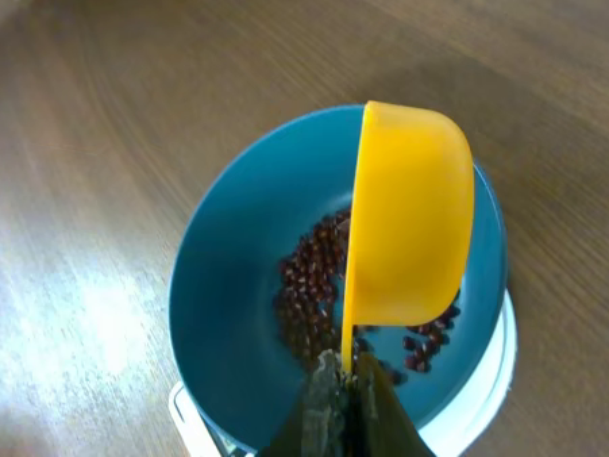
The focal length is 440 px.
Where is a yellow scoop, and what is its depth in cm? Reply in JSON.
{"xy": [412, 208], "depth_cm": 10.1}
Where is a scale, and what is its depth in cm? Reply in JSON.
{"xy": [457, 425], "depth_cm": 21.4}
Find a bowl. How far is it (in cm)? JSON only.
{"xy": [285, 184], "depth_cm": 26.8}
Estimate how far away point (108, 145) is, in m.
0.471
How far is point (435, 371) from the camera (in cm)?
21.8
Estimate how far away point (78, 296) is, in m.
0.395
